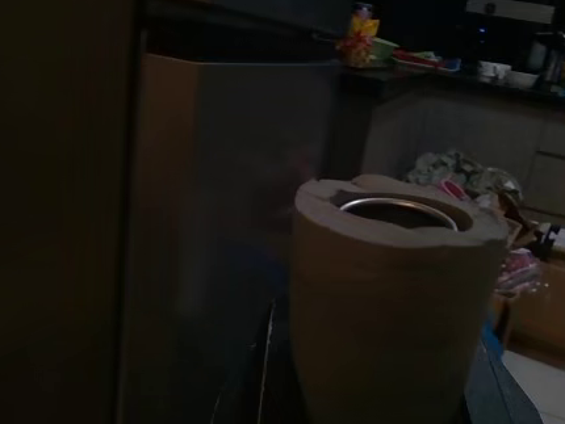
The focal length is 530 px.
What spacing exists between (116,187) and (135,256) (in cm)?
5.9

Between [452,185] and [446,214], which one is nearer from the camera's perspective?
[446,214]

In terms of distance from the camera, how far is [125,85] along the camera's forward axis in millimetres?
394

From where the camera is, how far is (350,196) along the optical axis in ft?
0.244

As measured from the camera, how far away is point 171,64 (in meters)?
0.391

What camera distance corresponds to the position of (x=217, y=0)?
384 mm

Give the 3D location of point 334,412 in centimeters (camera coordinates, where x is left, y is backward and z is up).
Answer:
(-0.6, -6.5, -2.4)

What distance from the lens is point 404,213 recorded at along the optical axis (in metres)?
0.072

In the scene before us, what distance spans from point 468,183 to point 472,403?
5.884 feet

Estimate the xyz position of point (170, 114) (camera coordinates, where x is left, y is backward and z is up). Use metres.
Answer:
(0.084, -0.402, 0.073)

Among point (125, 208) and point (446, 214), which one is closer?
point (446, 214)

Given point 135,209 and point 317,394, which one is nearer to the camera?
point 317,394

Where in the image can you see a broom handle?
[394,297]

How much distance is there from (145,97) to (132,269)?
5.53 inches

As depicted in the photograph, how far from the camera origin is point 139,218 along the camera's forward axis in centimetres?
42.6

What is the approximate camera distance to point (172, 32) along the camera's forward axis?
1.270 ft

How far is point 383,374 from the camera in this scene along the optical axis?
0.063 metres
